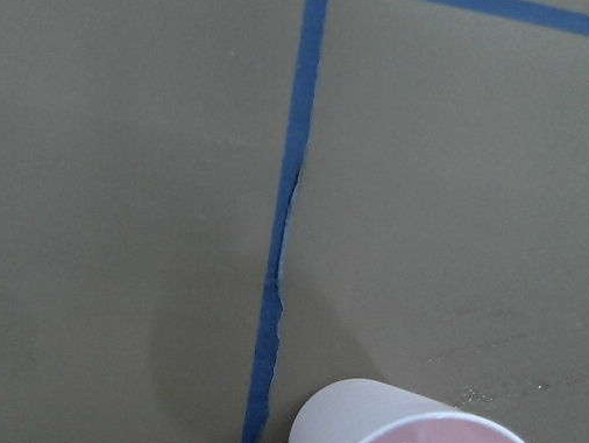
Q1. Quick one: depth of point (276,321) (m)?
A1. About 0.226 metres

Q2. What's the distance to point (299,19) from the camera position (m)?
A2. About 0.232 metres

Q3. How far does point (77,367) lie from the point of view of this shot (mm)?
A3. About 211 millimetres

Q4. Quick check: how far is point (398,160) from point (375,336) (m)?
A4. About 0.076 metres

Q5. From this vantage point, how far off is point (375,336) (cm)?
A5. About 23.3 centimetres

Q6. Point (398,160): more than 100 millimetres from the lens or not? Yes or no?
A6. Yes

